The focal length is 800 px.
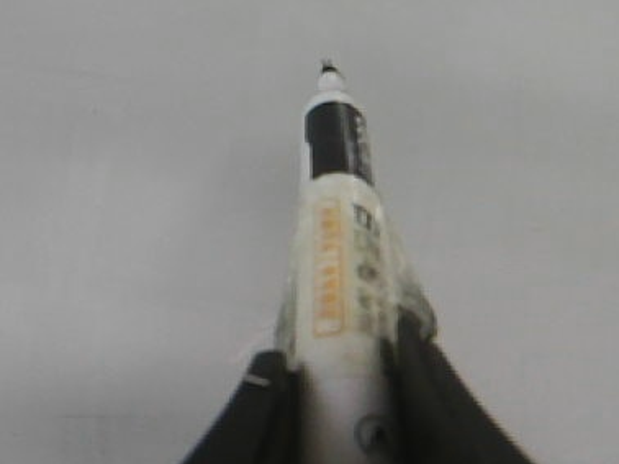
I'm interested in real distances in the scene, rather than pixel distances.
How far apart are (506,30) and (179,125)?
0.359ft

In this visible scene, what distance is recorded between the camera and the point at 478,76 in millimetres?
250

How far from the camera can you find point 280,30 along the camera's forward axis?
250 millimetres

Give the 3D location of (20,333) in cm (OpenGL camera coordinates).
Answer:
(-10.8, -3.8, -31.1)

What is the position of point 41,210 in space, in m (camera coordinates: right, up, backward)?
(-0.094, 0.008, -0.286)

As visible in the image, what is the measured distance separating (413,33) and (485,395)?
5.45 inches

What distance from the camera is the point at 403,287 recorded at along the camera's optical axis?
18.4cm

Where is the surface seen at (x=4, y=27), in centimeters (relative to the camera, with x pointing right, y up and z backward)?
(-9.7, 6.5, -25.8)

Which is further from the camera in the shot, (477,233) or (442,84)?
(477,233)

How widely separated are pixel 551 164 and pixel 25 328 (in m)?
0.20

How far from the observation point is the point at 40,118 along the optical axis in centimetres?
27.1

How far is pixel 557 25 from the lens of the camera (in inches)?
9.48

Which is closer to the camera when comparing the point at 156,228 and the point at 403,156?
the point at 403,156

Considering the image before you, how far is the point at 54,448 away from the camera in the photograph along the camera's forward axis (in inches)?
13.19

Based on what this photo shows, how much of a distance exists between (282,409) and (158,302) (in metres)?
0.21

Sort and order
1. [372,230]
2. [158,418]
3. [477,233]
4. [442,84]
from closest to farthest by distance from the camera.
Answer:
[372,230], [442,84], [477,233], [158,418]

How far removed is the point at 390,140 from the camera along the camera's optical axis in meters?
0.26

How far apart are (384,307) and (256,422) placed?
0.04m

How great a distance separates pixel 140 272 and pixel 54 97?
0.07 meters

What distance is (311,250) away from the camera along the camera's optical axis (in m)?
0.13

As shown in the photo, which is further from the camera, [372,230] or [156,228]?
[156,228]

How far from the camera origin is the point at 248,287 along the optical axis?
0.29 meters

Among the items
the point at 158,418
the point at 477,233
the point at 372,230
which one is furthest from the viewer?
the point at 158,418
